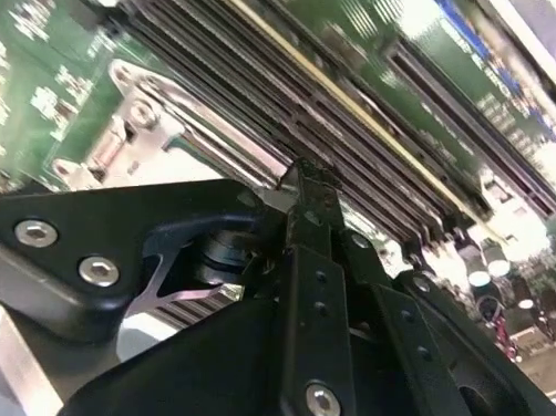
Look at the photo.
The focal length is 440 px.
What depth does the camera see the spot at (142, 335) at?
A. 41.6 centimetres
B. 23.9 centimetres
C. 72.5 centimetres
B. 23.9 centimetres
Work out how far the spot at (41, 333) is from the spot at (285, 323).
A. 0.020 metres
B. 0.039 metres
B. 0.039 metres
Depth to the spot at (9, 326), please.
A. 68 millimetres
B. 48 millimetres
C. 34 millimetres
A. 68 millimetres
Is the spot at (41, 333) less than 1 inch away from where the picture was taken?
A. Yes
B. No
B. No
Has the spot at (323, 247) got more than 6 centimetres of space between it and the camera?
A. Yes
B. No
A. Yes
